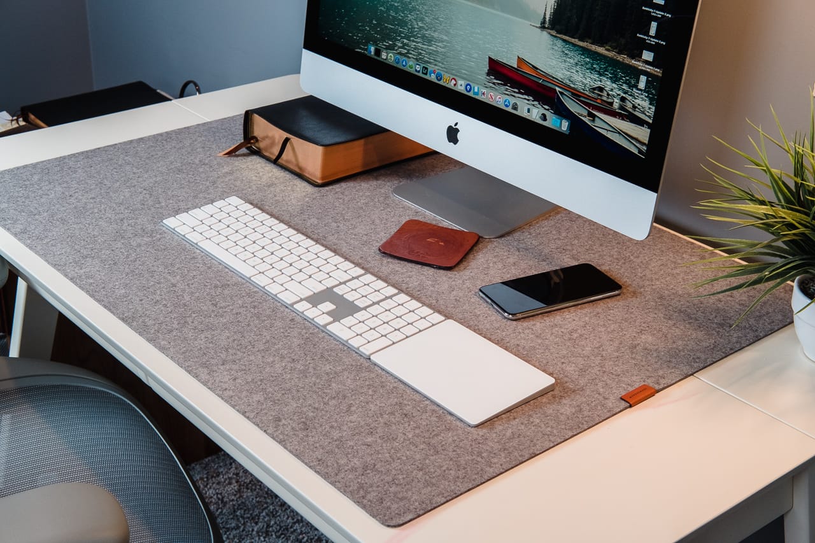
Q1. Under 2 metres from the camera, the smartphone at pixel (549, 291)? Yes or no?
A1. yes

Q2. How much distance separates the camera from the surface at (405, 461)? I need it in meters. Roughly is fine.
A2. about 1.1 metres

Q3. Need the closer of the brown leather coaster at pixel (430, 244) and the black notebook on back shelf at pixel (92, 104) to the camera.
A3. the brown leather coaster

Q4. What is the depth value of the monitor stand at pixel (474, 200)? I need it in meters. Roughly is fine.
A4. about 1.5 metres

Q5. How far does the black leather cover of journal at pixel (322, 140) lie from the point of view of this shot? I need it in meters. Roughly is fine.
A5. about 1.5 metres

